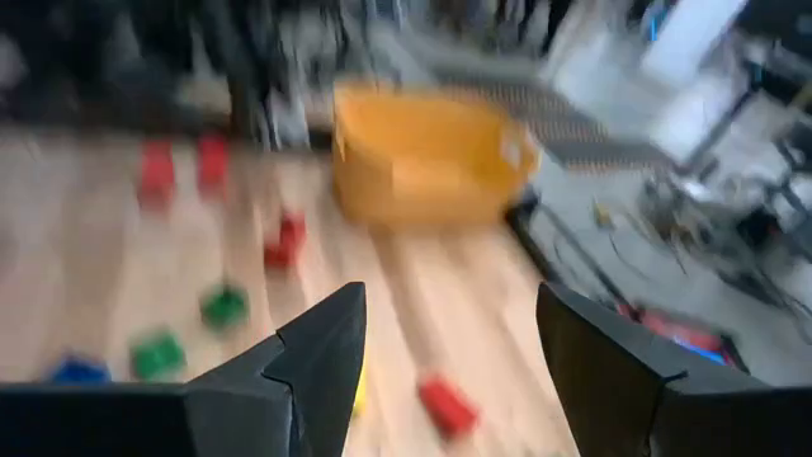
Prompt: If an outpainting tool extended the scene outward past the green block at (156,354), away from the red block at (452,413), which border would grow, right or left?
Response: left

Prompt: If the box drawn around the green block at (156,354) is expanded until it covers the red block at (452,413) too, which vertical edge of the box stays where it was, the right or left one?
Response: left

